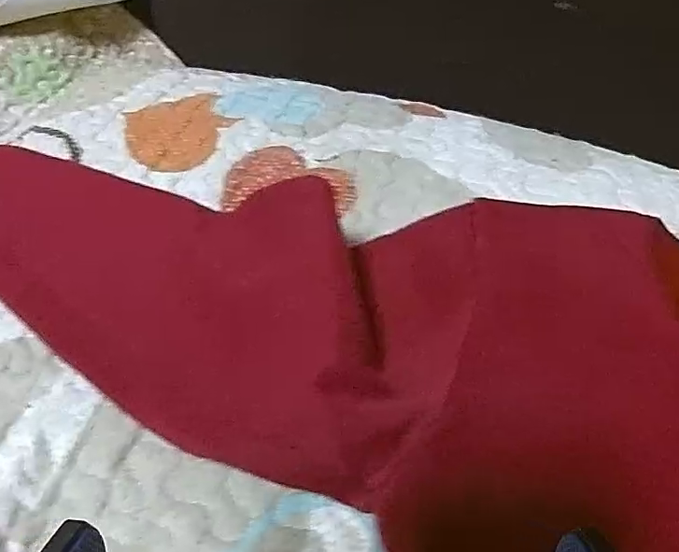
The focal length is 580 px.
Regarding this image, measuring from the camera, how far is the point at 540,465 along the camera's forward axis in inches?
8.36

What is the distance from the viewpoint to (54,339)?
25.8 cm

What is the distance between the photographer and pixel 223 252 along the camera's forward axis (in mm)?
280

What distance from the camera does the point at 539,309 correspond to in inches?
11.04

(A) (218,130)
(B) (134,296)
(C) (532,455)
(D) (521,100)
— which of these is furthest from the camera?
(D) (521,100)

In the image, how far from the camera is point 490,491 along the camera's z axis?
203mm

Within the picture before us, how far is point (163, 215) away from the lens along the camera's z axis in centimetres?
32.0

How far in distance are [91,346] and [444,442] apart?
0.545 ft

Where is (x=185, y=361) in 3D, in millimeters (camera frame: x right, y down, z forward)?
(-67, 36, 241)

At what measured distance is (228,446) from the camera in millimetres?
220

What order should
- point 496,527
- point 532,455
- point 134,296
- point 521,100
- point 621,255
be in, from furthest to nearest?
point 521,100 → point 621,255 → point 134,296 → point 532,455 → point 496,527

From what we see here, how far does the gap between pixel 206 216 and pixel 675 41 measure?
0.386 metres

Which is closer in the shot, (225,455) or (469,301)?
(225,455)

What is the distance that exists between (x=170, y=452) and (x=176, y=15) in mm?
459

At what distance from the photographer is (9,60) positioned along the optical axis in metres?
0.464

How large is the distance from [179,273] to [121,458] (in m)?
0.097

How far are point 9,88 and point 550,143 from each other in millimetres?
467

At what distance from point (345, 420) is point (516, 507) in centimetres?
7.5

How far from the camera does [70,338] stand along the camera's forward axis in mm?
258

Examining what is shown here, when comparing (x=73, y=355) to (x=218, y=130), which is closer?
(x=73, y=355)

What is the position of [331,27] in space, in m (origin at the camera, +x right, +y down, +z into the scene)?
(-0.006, -0.223, 0.482)

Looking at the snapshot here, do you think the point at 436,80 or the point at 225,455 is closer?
the point at 225,455

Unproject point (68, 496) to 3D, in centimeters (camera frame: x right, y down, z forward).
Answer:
(-11.0, 8.5, 20.2)
